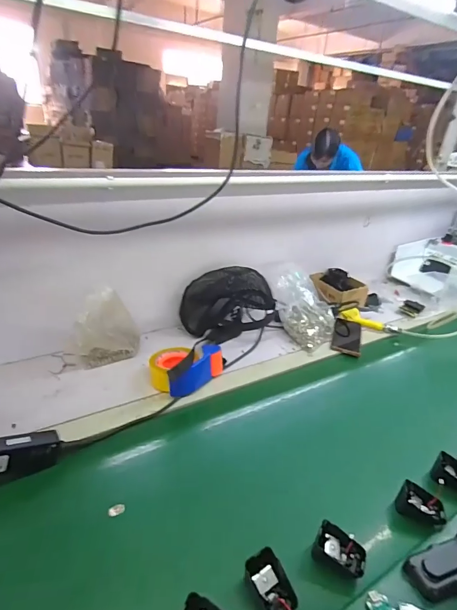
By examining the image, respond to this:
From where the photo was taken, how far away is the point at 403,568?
1.620 feet

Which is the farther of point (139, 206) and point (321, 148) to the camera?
point (321, 148)

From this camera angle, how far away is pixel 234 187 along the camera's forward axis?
1.05 meters

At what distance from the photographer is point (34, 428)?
2.211 feet

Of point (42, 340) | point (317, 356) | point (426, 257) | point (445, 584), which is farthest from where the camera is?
point (426, 257)

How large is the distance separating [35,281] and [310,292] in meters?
0.68

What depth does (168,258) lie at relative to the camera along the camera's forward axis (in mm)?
1000

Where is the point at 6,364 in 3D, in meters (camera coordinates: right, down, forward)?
(-0.449, 0.120, 0.740)

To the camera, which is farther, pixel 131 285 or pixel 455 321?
pixel 455 321

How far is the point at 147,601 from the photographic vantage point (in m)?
0.53

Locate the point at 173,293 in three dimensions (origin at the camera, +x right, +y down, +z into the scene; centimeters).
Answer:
(-15.4, -3.1, 101.9)

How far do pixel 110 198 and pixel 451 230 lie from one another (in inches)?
51.41

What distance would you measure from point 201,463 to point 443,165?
1.89m

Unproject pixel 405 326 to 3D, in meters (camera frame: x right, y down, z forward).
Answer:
(0.544, 0.066, 1.123)

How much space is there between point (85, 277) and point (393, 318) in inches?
35.82

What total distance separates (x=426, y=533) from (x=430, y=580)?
96mm

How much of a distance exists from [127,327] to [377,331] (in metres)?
0.71

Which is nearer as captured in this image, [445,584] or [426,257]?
[445,584]

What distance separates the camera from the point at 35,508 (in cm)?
66.2

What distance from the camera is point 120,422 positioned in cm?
67.4

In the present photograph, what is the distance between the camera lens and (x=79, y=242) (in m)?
0.83

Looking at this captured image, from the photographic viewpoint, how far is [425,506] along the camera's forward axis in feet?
1.89

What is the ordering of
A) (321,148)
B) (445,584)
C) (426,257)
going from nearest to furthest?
(445,584) < (426,257) < (321,148)
